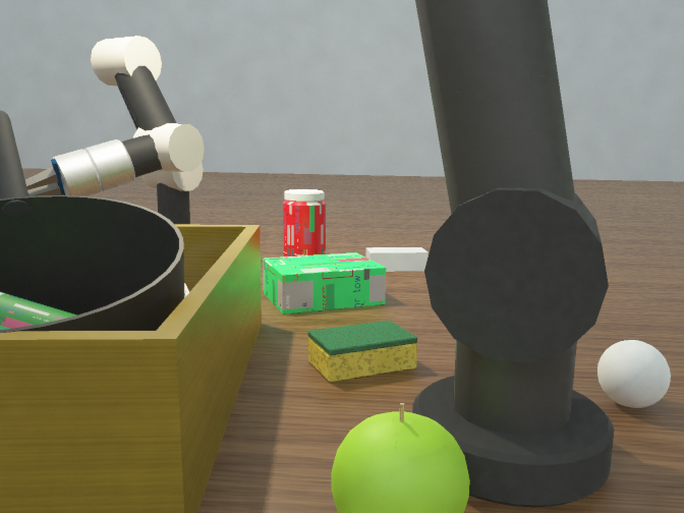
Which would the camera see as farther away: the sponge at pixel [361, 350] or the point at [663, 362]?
The sponge at pixel [361, 350], I'd say.
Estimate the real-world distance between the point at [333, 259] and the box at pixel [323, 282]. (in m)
About 0.084 m apart.
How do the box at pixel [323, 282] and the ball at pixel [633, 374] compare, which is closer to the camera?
The ball is in front.
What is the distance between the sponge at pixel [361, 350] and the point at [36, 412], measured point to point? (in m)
Close to 0.299 m.
